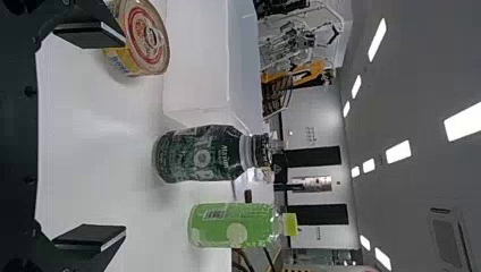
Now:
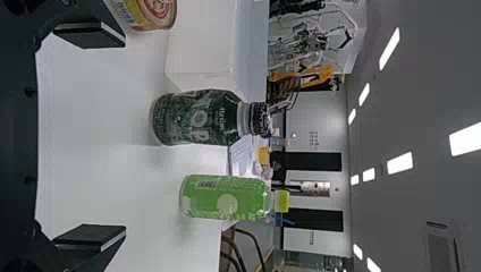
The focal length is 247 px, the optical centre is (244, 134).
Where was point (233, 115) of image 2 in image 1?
[235, 150]
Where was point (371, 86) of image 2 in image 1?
[362, 78]
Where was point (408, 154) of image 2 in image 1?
[406, 142]
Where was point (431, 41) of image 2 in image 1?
[417, 29]
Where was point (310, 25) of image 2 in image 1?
[297, 23]
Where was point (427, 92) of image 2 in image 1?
[418, 80]
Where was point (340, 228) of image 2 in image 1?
[346, 221]
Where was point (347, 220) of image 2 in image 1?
[352, 212]
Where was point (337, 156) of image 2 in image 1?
[336, 150]
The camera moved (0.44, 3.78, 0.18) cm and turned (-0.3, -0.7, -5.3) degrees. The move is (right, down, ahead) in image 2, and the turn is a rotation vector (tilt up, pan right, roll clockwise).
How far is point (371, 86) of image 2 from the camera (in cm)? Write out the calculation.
Same point in image 1: (362, 78)
Lens distortion: small
Without the rotation = (362, 78) rotated by (0.3, 0.7, 5.3) degrees = (371, 88)
Disparity in y = 88 − 86 = 2 px, too small to triangulate
Estimated depth ≈ 637.3 cm
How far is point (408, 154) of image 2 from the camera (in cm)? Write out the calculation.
Same point in image 1: (406, 142)
Lens distortion: small
Without the rotation = (406, 142) rotated by (0.3, 0.7, 5.3) degrees = (409, 156)
Disparity in y = 156 − 154 = 2 px, too small to triangulate
Estimated depth ≈ 418.4 cm
